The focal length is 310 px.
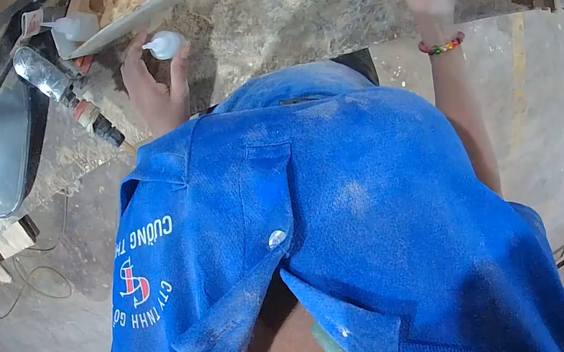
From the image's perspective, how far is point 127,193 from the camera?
0.204 metres

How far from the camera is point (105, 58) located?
1.129 feet

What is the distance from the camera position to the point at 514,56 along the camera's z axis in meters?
1.276

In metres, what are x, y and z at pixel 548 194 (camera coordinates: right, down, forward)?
(2.137, 0.151, 1.769)

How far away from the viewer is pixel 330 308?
0.127 metres

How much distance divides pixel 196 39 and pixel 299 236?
0.310m

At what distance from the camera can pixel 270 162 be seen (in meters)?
0.175

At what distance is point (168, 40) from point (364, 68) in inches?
12.96

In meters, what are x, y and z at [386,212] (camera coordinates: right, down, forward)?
(0.054, 0.019, 0.150)

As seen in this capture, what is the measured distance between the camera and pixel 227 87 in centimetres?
38.1

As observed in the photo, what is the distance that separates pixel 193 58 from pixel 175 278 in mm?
299

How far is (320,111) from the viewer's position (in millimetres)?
186

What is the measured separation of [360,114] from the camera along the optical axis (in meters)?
0.174

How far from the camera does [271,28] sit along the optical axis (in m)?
0.356

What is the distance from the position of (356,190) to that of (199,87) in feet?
0.969

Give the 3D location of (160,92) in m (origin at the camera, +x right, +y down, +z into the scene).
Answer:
(-0.143, -0.097, 0.328)

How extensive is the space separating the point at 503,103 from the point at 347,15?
1.628 m
